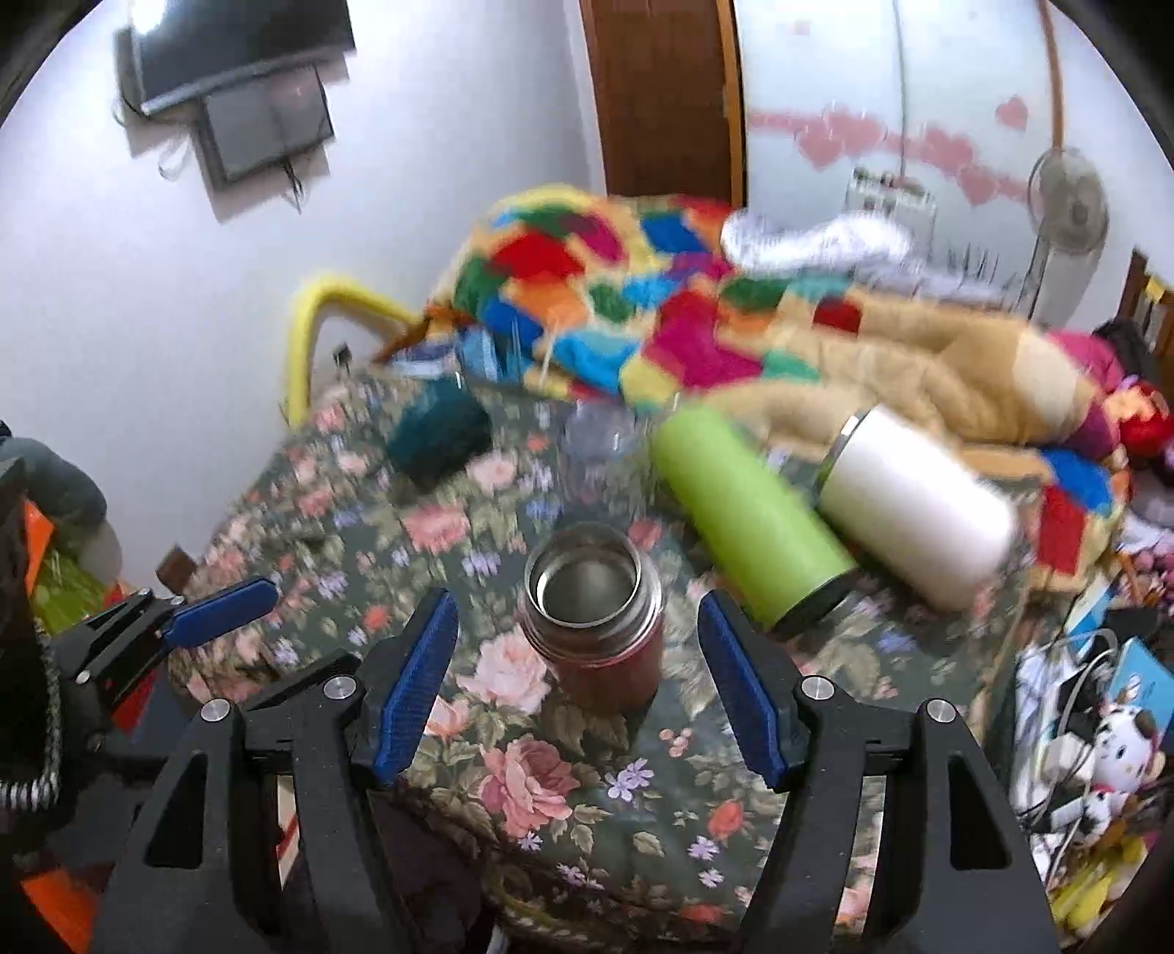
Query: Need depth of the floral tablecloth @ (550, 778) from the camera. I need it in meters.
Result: about 0.221 meters
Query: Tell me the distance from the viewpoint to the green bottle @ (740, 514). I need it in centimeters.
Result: about 25.5 centimeters
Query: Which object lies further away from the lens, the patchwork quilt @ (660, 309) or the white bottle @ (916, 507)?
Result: the patchwork quilt
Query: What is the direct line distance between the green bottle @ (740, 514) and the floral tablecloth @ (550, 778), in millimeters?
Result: about 190 millimeters
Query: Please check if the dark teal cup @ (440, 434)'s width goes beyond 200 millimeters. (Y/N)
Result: N
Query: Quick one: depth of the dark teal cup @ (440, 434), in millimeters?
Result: about 367 millimeters
